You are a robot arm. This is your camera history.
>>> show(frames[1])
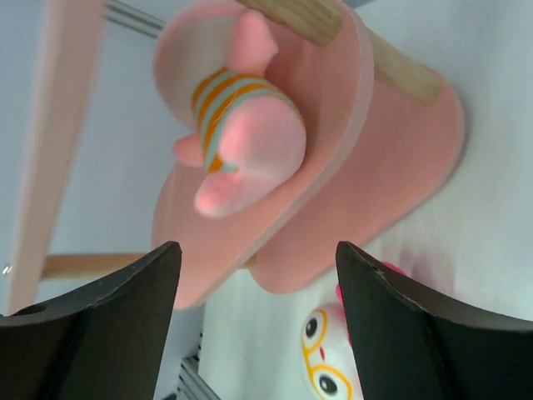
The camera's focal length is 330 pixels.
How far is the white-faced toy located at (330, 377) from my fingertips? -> 0.266 metres
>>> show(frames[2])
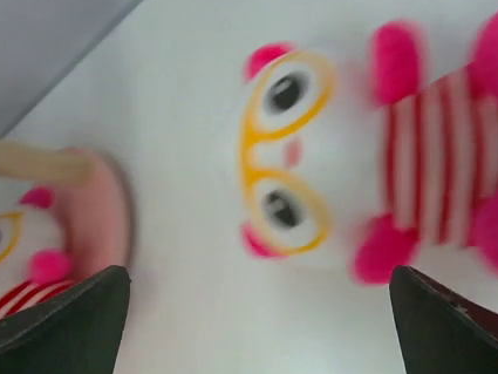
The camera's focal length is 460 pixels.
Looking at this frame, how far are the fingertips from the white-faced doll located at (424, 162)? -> 0.098 metres
